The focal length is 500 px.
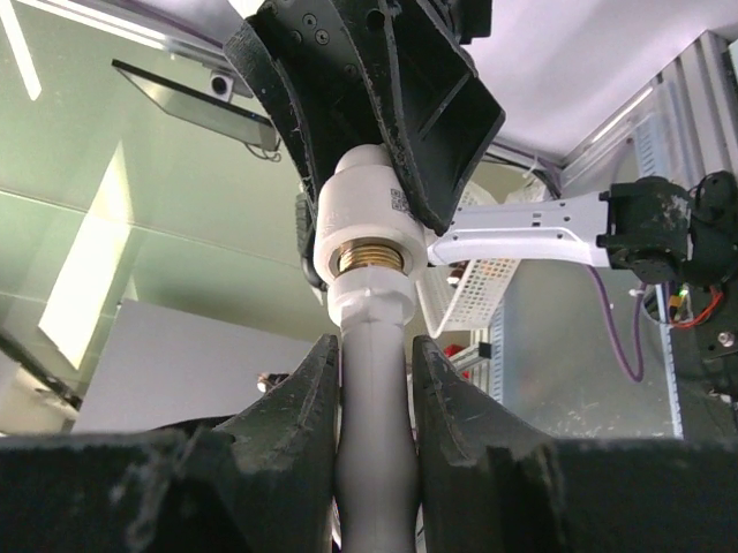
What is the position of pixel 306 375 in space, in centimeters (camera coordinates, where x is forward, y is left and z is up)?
(10.4, 1.3, -2.1)

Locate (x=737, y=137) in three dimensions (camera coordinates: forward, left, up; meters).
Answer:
(0.529, -0.404, 0.153)

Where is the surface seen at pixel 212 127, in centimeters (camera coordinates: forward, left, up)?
(87.4, 27.3, 26.2)

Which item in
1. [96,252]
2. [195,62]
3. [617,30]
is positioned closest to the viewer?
[617,30]

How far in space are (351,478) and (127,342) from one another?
207.8 centimetres

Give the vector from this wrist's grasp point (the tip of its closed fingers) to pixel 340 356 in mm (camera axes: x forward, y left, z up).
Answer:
(-11, 11, -4)

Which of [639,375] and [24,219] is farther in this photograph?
[24,219]

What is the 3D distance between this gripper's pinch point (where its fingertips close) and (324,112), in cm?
11.4

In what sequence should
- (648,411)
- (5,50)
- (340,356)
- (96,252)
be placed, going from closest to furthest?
(340,356) → (648,411) → (5,50) → (96,252)

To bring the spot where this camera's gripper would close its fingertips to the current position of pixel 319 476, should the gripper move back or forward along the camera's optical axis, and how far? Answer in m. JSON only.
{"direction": "back", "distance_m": 0.056}

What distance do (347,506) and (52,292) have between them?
2.588m

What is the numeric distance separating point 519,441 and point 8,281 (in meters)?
2.675

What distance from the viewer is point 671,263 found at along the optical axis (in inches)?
17.49

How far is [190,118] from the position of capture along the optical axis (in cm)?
85.2

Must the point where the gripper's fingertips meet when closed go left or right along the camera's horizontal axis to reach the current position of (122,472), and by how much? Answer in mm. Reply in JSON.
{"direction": "left", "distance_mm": 20}

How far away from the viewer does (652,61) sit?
66.0 cm

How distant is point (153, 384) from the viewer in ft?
6.269

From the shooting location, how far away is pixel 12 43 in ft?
3.578

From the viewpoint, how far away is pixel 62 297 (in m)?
2.293

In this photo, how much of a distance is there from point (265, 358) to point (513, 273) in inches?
57.02

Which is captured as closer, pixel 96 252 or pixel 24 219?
pixel 24 219

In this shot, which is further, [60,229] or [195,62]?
[60,229]

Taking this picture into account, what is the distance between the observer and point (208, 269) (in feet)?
6.317

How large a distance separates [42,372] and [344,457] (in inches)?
157.43

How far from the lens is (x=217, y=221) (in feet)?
5.363

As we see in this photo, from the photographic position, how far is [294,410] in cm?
8.6

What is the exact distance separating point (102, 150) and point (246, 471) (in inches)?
62.10
